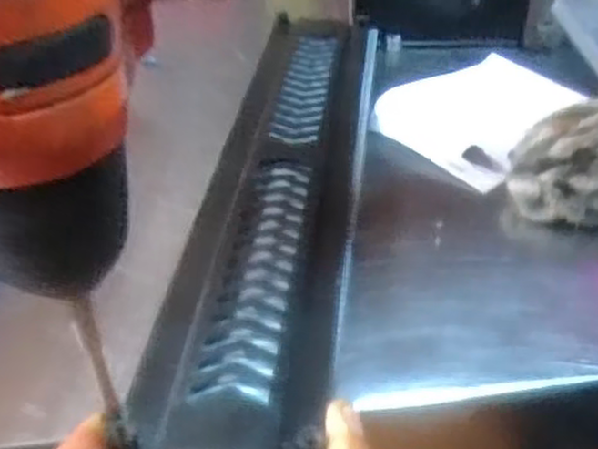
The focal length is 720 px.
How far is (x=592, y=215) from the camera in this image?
352 mm

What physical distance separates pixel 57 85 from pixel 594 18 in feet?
1.27

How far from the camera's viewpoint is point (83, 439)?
0.723ft

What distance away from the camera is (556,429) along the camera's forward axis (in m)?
0.29

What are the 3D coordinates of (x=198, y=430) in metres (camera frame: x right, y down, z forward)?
(-0.031, 0.066, 0.235)

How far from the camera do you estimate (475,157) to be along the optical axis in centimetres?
41.1

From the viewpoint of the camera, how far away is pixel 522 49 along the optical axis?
0.56 meters

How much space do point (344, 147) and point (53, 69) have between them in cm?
41.2

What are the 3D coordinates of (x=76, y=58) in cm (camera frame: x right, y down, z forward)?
(-3.9, -3.0, 14.3)

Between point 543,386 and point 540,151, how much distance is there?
16.8cm

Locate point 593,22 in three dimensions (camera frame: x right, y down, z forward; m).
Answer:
(0.184, -0.126, 0.439)

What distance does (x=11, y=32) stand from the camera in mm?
133

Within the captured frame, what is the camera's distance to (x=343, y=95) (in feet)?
1.76

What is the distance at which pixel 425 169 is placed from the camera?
411mm

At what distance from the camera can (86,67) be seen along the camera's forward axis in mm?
145
